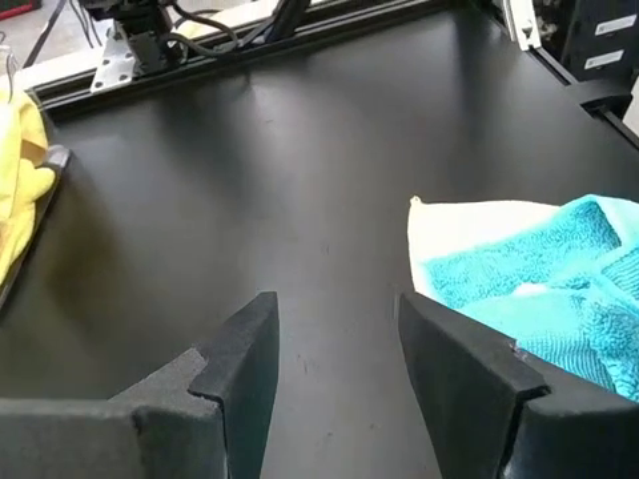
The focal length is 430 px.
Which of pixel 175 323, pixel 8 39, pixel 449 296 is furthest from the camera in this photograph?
pixel 8 39

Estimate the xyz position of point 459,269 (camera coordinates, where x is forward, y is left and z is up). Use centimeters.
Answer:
(25.5, -8.2, -1.8)

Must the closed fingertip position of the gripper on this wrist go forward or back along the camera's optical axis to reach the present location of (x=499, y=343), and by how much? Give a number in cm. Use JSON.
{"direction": "back", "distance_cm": 3.4}

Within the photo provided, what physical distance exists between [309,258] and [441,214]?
9.3 cm

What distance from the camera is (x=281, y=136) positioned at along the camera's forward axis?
15.33 inches

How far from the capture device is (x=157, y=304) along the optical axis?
29.8 centimetres

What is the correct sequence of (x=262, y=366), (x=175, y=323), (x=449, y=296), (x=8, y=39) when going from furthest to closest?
(x=8, y=39)
(x=175, y=323)
(x=449, y=296)
(x=262, y=366)

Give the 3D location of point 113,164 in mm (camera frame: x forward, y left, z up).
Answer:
(411, 200, 73)

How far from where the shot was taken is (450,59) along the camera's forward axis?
0.414 m

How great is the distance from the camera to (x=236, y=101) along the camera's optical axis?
438mm

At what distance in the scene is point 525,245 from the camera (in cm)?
25.0

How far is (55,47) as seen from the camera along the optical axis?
2.791 metres

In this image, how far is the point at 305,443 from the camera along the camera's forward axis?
0.735ft

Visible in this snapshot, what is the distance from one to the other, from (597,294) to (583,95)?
9.19 inches

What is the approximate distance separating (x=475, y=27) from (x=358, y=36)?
120mm

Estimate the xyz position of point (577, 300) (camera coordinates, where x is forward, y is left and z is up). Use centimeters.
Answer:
(19.4, -11.4, -2.7)

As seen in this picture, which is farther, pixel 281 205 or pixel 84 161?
pixel 84 161

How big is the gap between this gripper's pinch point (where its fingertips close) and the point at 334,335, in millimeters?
154

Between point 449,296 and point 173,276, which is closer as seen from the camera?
point 449,296

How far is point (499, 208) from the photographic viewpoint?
0.280 metres

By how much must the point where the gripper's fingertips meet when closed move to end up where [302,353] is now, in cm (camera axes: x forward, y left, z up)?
(14.7, 1.6, -4.8)

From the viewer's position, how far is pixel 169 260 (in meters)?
0.322

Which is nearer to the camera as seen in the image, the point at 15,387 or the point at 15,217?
the point at 15,387

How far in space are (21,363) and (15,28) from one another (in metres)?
3.954

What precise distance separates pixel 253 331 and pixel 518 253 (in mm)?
210

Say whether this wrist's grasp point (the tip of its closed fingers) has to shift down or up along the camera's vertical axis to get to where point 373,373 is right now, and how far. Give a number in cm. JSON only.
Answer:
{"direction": "down", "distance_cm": 5.5}

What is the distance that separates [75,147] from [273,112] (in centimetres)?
21.6
